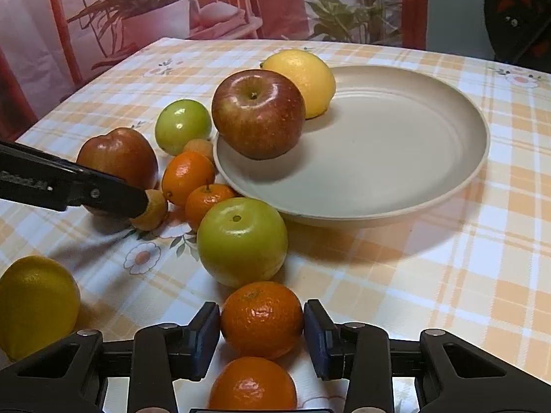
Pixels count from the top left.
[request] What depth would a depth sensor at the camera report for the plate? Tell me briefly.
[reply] From the viewpoint of this photo, the plate is 25.3 centimeters away.
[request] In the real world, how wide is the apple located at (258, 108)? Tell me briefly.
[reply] To grasp the apple located at (258, 108), the gripper must open about 6.3 centimeters.
